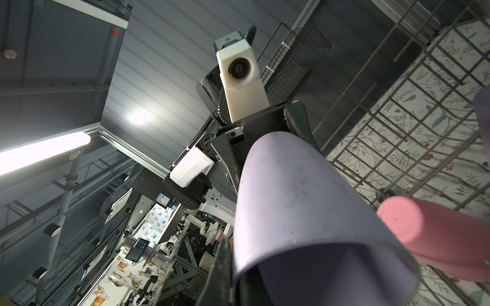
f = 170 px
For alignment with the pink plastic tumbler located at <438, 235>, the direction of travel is right.
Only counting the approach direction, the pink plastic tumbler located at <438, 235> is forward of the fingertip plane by 7.5 cm.
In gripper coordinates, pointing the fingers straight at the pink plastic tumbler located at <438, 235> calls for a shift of 23.0 cm right and 8.2 cm down.
